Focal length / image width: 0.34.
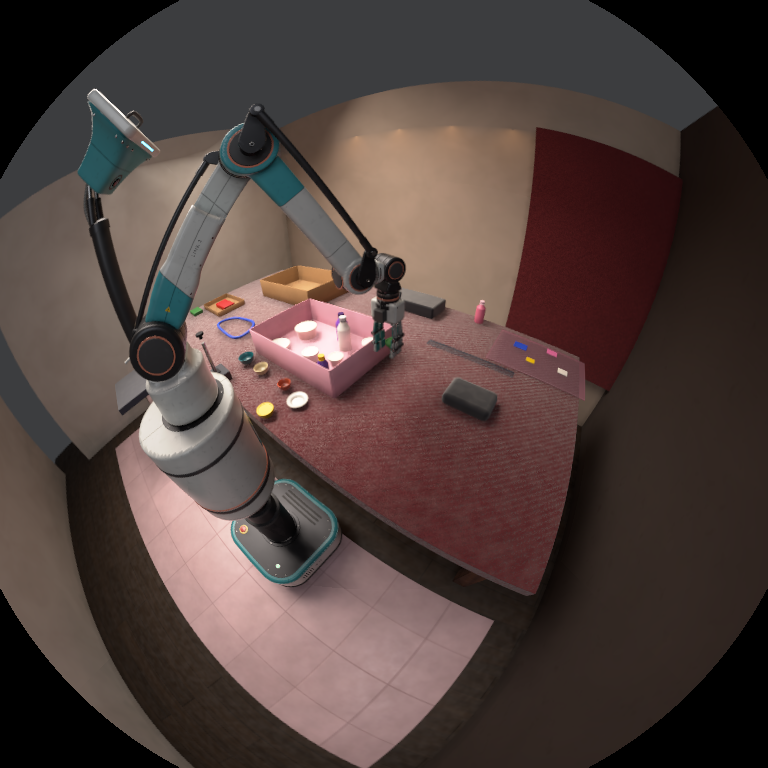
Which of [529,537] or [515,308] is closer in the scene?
[529,537]

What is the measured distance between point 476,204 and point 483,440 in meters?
1.48

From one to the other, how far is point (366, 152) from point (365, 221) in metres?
0.61

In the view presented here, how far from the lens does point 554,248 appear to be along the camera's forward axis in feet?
3.81

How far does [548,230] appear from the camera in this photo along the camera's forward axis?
1122 millimetres

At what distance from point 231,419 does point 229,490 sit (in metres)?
0.19

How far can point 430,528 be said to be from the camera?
0.57m

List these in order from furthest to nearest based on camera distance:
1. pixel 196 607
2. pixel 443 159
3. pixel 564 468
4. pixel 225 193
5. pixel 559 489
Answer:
pixel 443 159 → pixel 196 607 → pixel 564 468 → pixel 559 489 → pixel 225 193

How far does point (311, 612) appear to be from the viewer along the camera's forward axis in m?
0.87

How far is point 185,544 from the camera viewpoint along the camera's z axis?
1023 millimetres

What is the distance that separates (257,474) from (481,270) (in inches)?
68.58

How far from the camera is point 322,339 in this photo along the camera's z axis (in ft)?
3.98

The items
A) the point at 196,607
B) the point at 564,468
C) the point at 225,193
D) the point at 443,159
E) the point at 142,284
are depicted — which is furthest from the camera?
the point at 142,284

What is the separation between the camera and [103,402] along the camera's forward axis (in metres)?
1.38

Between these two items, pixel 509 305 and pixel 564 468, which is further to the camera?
pixel 509 305

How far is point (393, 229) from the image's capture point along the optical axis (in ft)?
5.89

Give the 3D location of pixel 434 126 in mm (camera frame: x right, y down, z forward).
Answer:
(333, -1700, 1110)

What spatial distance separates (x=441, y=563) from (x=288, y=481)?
2.915 ft

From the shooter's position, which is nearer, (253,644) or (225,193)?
(225,193)

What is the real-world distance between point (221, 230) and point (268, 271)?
2.445 ft

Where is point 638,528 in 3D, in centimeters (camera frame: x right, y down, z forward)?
(90.2, 51.2, 50.7)

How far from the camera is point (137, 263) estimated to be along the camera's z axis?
130.0 cm

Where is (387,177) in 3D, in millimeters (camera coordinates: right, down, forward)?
(26, -1546, 1538)
